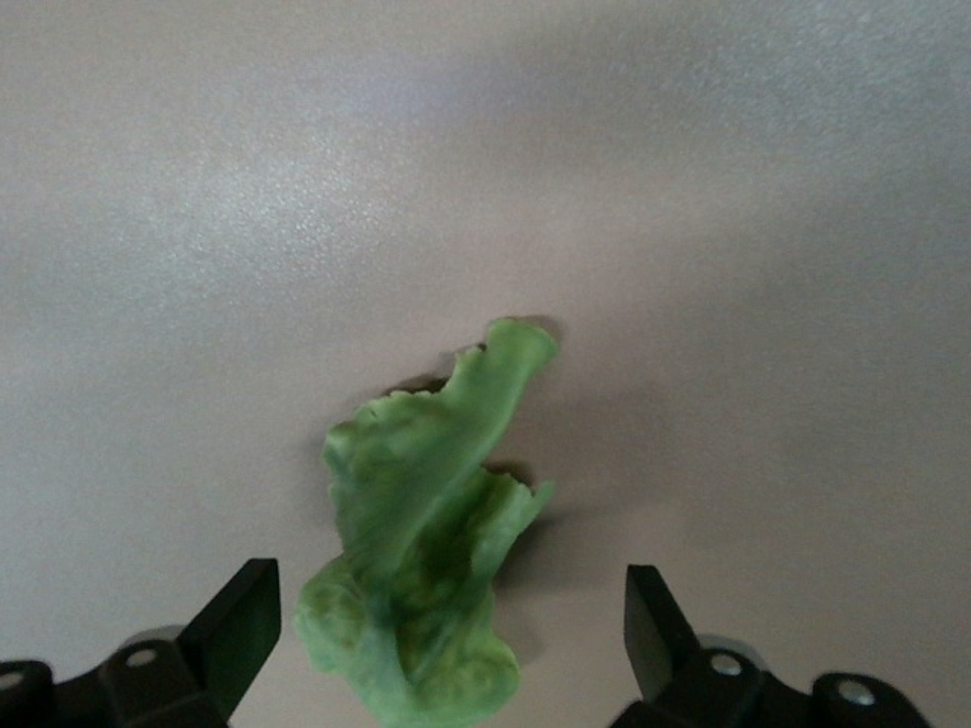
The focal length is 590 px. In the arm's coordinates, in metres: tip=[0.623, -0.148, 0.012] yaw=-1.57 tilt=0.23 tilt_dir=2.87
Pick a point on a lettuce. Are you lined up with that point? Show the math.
Lettuce: at (427, 546)
Going straight down, the gripper lands at: (453, 592)
Error right in the image ≈ -0.005 m
Error up in the image ≈ 0.020 m
Image right, in the arm's axes = (cos(yaw), sin(yaw)) = (cos(-1.57), sin(-1.57)) = (0.001, -1.000)
Image up, in the arm's axes = (-sin(yaw), cos(yaw)) = (1.000, 0.001)
Move = error right · image right + error up · image up = -0.005 · (0.001, -1.000) + 0.020 · (1.000, 0.001) = (0.020, 0.005) m
Goal = tip + move = (0.623, -0.148) + (0.020, 0.005) = (0.643, -0.143) m
Length of the move = √(0.020² + 0.005²) = 0.021 m
Lined up (within 0.02 m)? 0.021 ≥ 0.02, so no
